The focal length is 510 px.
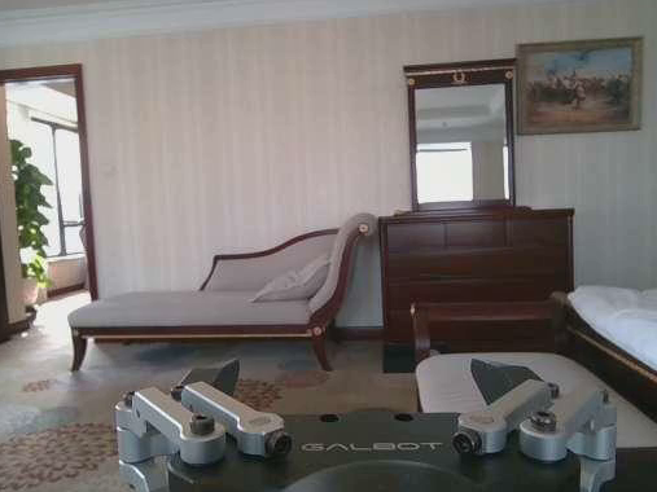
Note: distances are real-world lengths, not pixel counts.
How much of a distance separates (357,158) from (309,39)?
0.867 metres

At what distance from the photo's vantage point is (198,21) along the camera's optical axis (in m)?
3.493

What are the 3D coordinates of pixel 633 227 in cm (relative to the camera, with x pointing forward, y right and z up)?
(341.2, 204.1, 12.6)

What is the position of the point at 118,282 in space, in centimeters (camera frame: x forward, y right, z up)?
(358.1, -147.2, -26.0)

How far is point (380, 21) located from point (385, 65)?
0.294m

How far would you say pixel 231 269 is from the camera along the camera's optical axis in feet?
11.222

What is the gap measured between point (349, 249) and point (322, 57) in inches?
57.49

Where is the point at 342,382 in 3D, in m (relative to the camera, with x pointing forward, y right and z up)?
(2.663, 0.075, -0.714)

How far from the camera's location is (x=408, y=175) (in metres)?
3.472

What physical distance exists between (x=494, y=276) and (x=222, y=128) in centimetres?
203.5

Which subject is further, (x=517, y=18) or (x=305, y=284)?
(x=517, y=18)

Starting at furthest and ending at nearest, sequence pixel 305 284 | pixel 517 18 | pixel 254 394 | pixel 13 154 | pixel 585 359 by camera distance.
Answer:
pixel 13 154 > pixel 517 18 > pixel 305 284 > pixel 254 394 > pixel 585 359

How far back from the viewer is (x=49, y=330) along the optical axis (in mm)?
3984

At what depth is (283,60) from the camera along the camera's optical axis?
3.487 meters

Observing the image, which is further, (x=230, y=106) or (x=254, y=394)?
(x=230, y=106)

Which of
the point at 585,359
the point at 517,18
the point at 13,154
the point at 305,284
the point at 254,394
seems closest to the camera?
the point at 585,359

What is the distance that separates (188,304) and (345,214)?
47.81 inches

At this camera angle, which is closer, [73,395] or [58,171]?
[73,395]

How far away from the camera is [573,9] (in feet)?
11.046

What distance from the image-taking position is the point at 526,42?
133.61 inches

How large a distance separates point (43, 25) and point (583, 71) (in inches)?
145.24

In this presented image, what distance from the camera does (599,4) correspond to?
10.999 feet

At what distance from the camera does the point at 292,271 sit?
10.080ft
